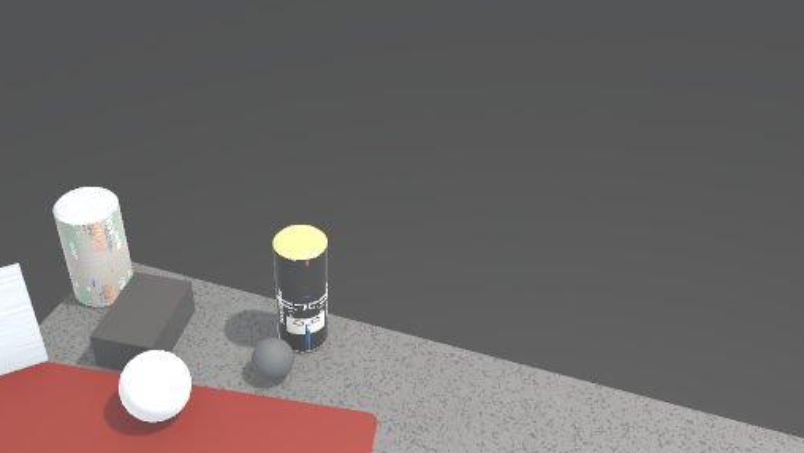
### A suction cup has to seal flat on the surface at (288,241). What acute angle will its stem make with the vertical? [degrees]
approximately 1 deg

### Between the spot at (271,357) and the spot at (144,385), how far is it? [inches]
approximately 5 in

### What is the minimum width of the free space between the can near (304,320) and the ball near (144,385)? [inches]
approximately 4 in

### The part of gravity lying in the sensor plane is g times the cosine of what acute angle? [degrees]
approximately 37 deg

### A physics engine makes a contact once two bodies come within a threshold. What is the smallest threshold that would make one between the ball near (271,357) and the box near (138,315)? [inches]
approximately 4 in

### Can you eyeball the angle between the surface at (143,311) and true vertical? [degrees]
approximately 90 deg

